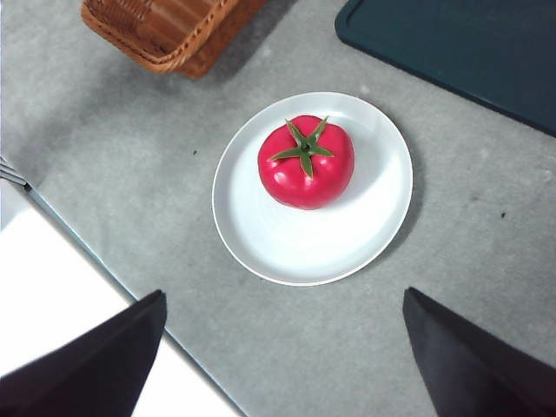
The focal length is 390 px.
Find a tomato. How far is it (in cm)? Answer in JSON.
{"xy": [306, 160], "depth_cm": 30.7}
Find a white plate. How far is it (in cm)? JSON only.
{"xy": [265, 234], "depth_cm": 36.6}
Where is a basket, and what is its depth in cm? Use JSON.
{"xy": [168, 35], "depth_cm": 48.4}
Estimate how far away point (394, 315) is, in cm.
31.4
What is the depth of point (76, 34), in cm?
55.2
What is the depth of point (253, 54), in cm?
44.1
